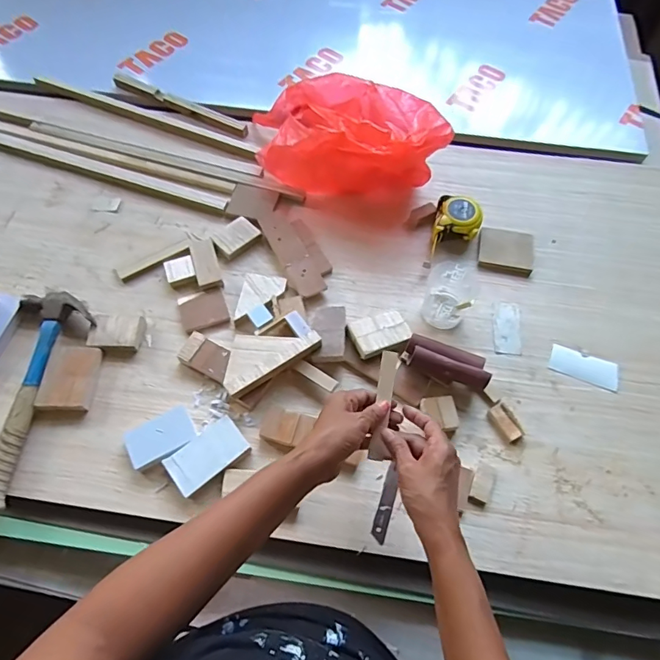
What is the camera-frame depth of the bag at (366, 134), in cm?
71.9
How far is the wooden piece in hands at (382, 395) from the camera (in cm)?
47.7
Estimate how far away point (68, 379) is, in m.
0.571
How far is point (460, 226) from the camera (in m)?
0.664
